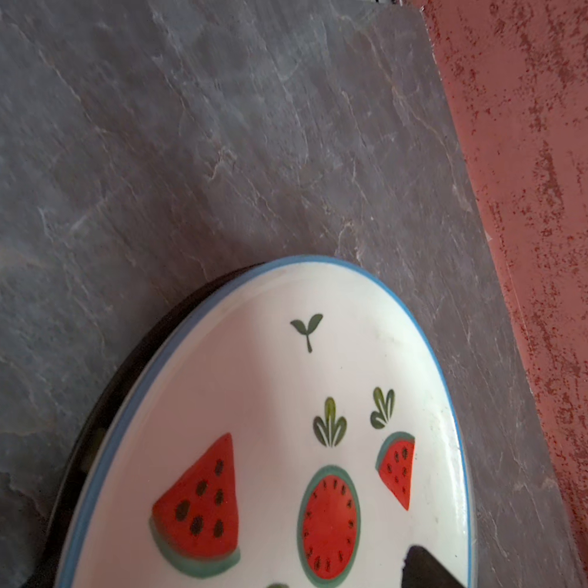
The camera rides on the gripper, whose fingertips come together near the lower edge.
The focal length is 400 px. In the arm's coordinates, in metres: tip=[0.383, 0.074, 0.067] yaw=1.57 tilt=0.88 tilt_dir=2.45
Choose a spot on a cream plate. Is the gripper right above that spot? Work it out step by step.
Cream plate: at (276, 471)
Where the gripper would land: (185, 550)
Error right in the image ≈ 0.039 m
Error up in the image ≈ 0.018 m
Image right, in the arm's axes = (cos(yaw), sin(yaw)) = (cos(1.57), sin(1.57)) = (0.001, 1.000)
Image up, in the arm's axes = (-sin(yaw), cos(yaw)) = (-1.000, 0.001)
Move = error right × image right + error up × image up = 0.039 × (0.001, 1.000) + 0.018 × (-1.000, 0.001) = (-0.018, 0.039) m
New position = tip + move = (0.383, 0.074) + (-0.018, 0.039) = (0.365, 0.113) m
Length of the move = √((-0.018)² + 0.039²) = 0.043 m
Lined up (within 0.02 m)? 0.043 ≥ 0.02, so no
